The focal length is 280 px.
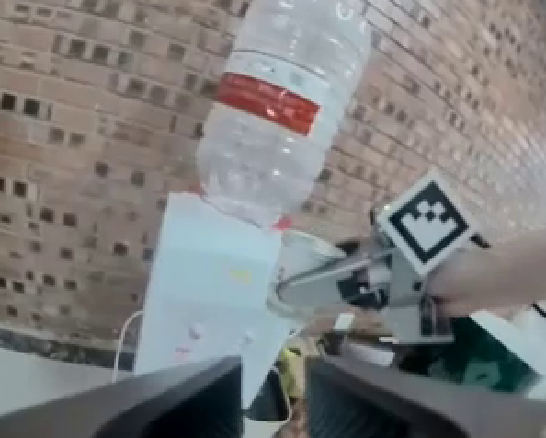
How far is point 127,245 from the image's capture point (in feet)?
2.644

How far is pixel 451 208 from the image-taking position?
20.4cm

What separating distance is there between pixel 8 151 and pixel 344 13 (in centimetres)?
89.0

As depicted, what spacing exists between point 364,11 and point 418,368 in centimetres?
178.0

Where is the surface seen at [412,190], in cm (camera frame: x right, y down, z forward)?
(11.4, -2.4, 21.3)

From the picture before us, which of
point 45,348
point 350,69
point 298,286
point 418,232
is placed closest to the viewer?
point 418,232

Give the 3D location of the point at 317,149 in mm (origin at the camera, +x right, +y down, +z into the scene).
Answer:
(80, -125, 493)

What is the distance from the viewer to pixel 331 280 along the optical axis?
0.245m

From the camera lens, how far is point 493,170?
1215 millimetres

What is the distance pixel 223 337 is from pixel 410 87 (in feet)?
3.278

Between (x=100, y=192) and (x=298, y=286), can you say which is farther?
(x=100, y=192)

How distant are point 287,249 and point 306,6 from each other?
1.265 feet

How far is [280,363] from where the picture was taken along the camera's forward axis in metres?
1.029

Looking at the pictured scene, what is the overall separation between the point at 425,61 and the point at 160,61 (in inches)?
35.16

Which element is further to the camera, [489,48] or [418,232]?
[489,48]

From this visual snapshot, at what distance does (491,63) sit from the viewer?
0.964m

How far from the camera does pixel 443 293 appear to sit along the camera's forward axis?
223mm

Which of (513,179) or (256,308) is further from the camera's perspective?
(513,179)

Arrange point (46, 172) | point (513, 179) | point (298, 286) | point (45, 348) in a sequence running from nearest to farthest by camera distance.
point (298, 286) → point (46, 172) → point (45, 348) → point (513, 179)

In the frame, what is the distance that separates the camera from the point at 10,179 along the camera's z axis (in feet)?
2.009

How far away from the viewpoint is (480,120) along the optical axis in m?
1.063

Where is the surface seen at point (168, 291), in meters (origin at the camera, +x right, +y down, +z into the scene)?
(-0.178, 0.124, 0.444)

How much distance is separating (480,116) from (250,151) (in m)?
1.196
